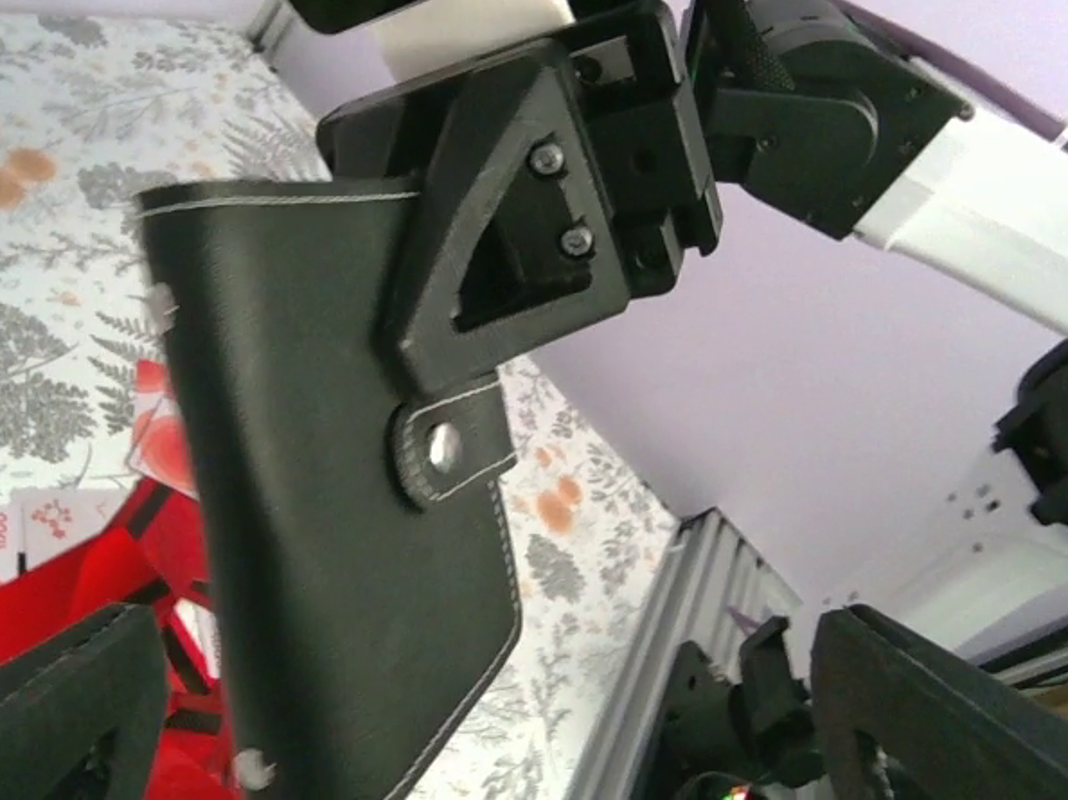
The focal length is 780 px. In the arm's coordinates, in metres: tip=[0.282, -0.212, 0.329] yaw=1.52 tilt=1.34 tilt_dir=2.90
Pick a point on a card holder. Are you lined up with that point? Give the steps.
Card holder: at (304, 477)
Going straight down, the gripper lands at: (299, 769)
Error right in the picture ≈ -0.020 m
Error up in the picture ≈ 0.032 m
Picture right, in the arm's axes = (cos(yaw), sin(yaw)) = (cos(1.52), sin(1.52)) = (0.051, 0.999)
Picture up, in the arm's axes = (-sin(yaw), cos(yaw)) = (-0.999, 0.051)
Move = error right * picture right + error up * picture up = -0.020 * (0.051, 0.999) + 0.032 * (-0.999, 0.051) = (-0.033, -0.018) m
Target = tip + move = (0.282, -0.212) + (-0.033, -0.018) = (0.249, -0.230) m
Distance to move = sqrt((-0.033)^2 + (-0.018)^2) = 0.038 m
Lined up (within 0.02 m)? 0.038 >= 0.02, so no
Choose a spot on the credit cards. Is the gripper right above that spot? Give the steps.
Credit cards: at (53, 594)
Going straight down, the gripper lands at: (299, 769)
Error right in the picture ≈ -0.019 m
Error up in the picture ≈ 0.155 m
Picture right, in the arm's axes = (cos(yaw), sin(yaw)) = (cos(1.52), sin(1.52)) = (0.051, 0.999)
Picture up, in the arm's axes = (-sin(yaw), cos(yaw)) = (-0.999, 0.051)
Move = error right * picture right + error up * picture up = -0.019 * (0.051, 0.999) + 0.155 * (-0.999, 0.051) = (-0.156, -0.011) m
Target = tip + move = (0.282, -0.212) + (-0.156, -0.011) = (0.126, -0.223) m
Distance to move = sqrt((-0.156)^2 + (-0.011)^2) = 0.156 m
Lined up (within 0.02 m)? 0.156 >= 0.02, so no
